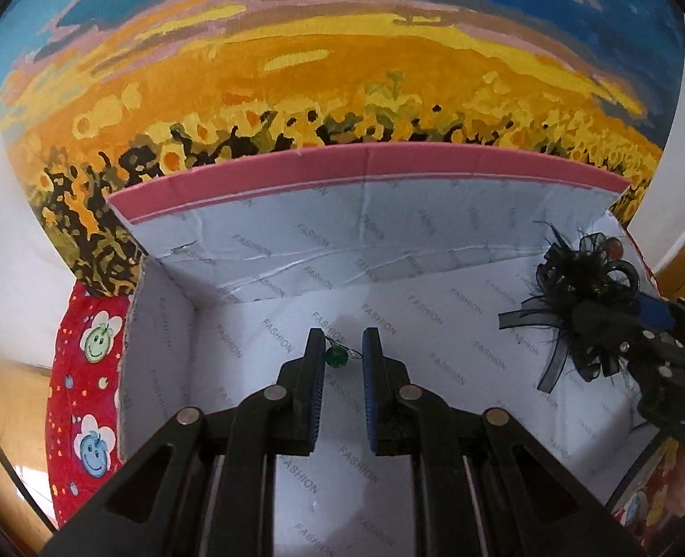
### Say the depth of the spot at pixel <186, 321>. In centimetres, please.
Looks like 13.1 cm.

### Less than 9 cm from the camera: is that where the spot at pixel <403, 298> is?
no

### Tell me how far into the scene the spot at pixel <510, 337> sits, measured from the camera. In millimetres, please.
Looks like 138 mm.

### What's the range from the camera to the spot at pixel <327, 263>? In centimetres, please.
Close to 14.0 cm.

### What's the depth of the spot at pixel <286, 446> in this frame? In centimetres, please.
Depth: 6.7 cm.

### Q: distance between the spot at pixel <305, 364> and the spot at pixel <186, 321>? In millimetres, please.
Roughly 78 mm in a straight line.

